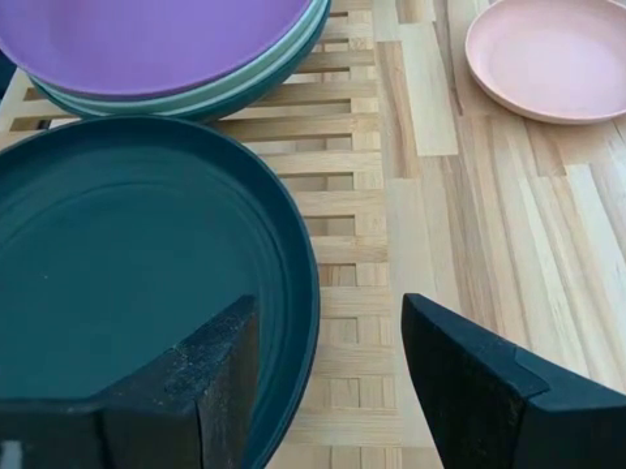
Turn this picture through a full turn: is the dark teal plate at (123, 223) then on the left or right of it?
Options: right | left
left
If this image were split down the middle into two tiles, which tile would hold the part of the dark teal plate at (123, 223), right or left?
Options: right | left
left
